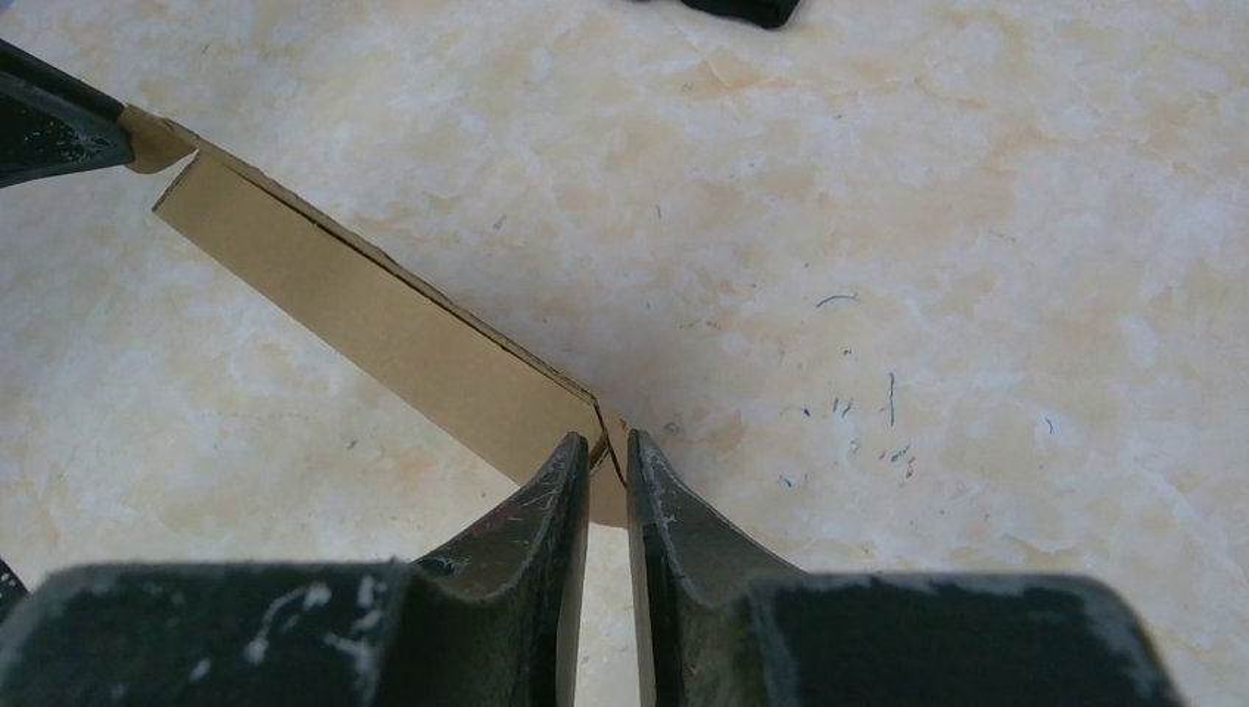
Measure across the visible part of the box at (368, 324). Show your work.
Physical span ≈ 3.3 cm
Edges: (347, 356), (406, 270)
Apparent span = √((406 − 347)² + (356 − 270)²) = 104 px
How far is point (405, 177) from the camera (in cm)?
38.5
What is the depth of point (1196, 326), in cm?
27.9
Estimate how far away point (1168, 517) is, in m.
0.258
